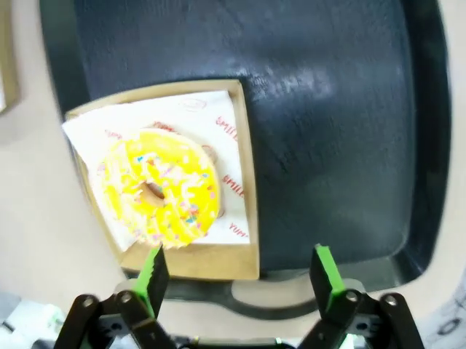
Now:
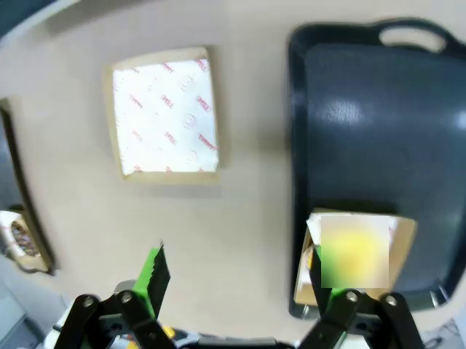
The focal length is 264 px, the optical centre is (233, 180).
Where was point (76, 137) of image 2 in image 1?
out of view
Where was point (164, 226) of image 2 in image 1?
[10, 182]
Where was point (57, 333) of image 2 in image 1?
[3, 329]
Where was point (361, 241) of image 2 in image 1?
[158, 148]
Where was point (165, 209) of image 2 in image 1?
[5, 162]
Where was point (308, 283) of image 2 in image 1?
[123, 236]
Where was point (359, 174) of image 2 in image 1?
[147, 46]
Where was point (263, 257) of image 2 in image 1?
[89, 207]
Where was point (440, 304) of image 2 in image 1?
[409, 279]
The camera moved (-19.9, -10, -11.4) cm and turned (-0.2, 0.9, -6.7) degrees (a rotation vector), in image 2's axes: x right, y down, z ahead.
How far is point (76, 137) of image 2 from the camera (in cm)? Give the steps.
Match in image 1: out of view, so can't triangulate
Depth: about 34.4 cm
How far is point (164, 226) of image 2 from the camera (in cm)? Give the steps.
Match in image 1: (10, 182)
Lens distortion: too large to triangulate
Depth: about 37.1 cm
